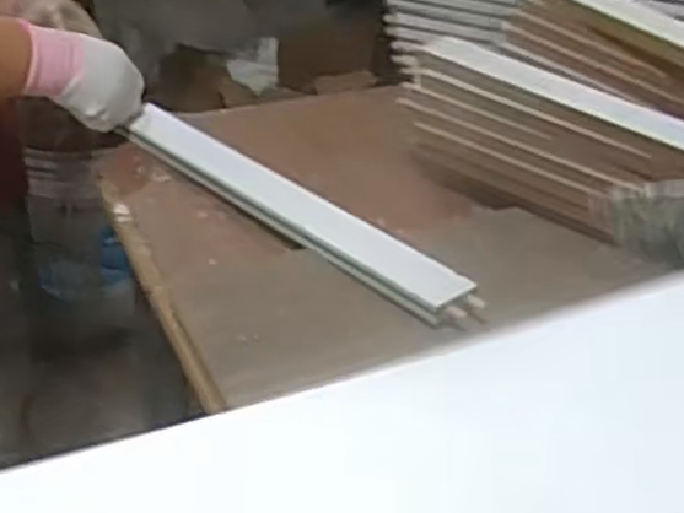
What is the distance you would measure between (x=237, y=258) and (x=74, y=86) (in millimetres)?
225

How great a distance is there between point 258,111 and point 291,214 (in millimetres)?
194

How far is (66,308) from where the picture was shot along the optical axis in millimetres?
1843

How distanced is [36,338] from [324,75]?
0.761 m

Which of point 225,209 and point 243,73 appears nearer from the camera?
point 225,209

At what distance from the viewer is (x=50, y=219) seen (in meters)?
1.782

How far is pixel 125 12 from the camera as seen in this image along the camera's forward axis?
1.804 meters

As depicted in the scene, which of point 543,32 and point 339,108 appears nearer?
point 543,32

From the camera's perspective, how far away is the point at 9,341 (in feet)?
5.940

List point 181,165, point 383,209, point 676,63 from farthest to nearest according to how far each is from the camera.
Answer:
point 383,209 > point 181,165 > point 676,63

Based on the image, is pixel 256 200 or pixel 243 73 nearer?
pixel 256 200

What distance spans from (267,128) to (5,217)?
0.741 metres

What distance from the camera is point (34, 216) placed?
1.753m

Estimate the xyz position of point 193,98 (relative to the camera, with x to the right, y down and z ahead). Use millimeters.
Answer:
(-278, -294, 1773)

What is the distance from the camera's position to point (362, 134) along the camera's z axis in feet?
3.163

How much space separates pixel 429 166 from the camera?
870 millimetres

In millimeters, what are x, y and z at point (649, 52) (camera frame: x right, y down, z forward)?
(260, -172, 807)

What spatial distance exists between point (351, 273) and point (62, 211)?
118.3 cm

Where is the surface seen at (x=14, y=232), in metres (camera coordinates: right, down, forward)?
(-0.553, -0.040, 1.589)

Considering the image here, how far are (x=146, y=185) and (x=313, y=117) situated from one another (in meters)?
0.208

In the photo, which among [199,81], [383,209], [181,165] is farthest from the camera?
[199,81]

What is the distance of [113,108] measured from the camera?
2.823ft

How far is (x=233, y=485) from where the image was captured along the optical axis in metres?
0.173
